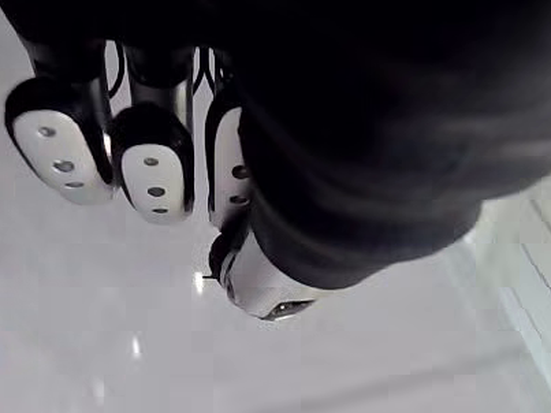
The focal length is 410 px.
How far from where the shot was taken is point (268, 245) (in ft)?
0.265

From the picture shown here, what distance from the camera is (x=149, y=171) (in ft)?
0.422

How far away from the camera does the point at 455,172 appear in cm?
5.6

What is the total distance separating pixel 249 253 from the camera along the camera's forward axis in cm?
11.9

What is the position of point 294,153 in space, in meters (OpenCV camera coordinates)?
(0.003, -0.008, 0.062)

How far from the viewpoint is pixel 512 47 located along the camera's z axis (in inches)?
1.77

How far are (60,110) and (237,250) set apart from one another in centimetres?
6.6

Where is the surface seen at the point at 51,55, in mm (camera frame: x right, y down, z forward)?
(-62, -42, 110)

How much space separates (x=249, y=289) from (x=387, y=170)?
0.261 feet

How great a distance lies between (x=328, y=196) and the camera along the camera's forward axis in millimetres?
63

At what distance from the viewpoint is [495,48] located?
4.5cm

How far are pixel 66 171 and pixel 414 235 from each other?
105 millimetres

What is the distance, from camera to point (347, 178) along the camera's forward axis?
59mm

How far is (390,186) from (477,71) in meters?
0.017

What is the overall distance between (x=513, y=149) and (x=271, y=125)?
1.20 inches

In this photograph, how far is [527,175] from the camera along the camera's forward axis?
5.9 cm

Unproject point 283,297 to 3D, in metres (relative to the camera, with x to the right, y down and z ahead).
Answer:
(0.002, 0.028, 0.123)
